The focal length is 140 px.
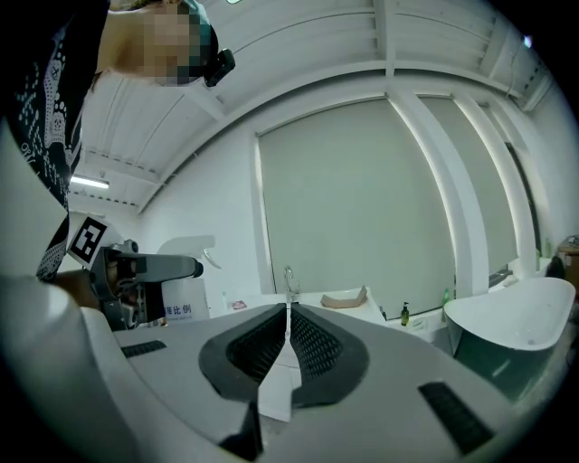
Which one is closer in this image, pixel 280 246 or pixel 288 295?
pixel 288 295

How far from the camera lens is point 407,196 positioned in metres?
0.880

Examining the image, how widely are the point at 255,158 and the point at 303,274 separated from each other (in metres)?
1.294

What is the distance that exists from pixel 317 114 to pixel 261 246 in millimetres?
1541

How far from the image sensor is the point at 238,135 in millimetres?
1400

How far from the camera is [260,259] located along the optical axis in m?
1.115

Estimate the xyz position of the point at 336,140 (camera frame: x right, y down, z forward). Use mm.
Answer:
(437, -869, 1140)

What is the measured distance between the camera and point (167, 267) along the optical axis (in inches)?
4.93

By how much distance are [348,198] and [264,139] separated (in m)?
1.210

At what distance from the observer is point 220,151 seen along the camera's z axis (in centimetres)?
148.7

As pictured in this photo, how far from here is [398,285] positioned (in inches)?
33.40

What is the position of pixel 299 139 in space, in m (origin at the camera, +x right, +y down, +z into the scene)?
(0.098, -0.960, 1.280)

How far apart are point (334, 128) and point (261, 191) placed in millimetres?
981

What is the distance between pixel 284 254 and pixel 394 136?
1.519 m

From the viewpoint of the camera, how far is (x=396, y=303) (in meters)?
0.834

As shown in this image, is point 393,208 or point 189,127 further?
point 189,127

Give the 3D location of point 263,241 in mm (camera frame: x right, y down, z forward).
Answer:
(-244, 99, 1227)

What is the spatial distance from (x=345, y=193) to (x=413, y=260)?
2.526 ft

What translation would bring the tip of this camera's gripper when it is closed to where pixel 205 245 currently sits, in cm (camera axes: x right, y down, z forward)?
(-12.2, -3.1, 8.2)

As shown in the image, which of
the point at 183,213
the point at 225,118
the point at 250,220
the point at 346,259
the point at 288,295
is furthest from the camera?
the point at 183,213

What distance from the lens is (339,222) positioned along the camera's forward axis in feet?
3.482

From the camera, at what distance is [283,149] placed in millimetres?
1336

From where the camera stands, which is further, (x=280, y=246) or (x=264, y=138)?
(x=264, y=138)

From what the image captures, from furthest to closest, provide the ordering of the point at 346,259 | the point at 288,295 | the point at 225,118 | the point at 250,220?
1. the point at 225,118
2. the point at 250,220
3. the point at 346,259
4. the point at 288,295

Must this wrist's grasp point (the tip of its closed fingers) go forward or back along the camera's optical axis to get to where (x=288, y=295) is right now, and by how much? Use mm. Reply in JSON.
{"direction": "forward", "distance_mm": 754}

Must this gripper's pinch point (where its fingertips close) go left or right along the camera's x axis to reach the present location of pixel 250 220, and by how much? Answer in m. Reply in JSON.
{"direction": "left", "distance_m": 0.341}

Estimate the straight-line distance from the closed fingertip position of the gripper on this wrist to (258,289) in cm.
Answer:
105.0
